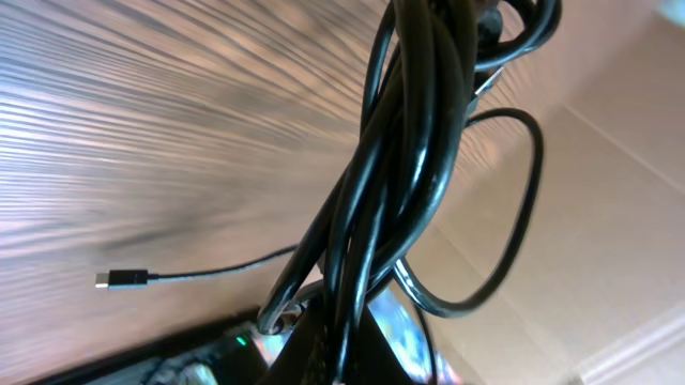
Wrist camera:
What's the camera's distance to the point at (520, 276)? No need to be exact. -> 30in.
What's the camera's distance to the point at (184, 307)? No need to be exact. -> 14in.
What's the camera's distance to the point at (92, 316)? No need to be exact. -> 11in.
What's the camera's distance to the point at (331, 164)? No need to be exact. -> 13in.
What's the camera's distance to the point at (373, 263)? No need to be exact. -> 3in.
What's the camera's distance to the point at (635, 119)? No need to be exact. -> 26in.
